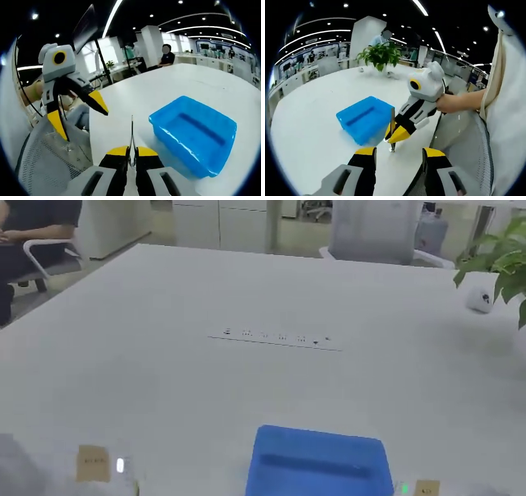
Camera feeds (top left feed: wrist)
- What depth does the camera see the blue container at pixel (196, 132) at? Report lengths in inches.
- Roughly 5.7 inches
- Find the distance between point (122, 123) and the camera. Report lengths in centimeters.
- Roughly 25.2 centimeters
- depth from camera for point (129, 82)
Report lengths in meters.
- Roughly 0.602 meters
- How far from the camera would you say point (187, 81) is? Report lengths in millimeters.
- Roughly 383 millimeters
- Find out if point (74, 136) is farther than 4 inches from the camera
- Yes
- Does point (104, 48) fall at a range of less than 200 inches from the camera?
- Yes
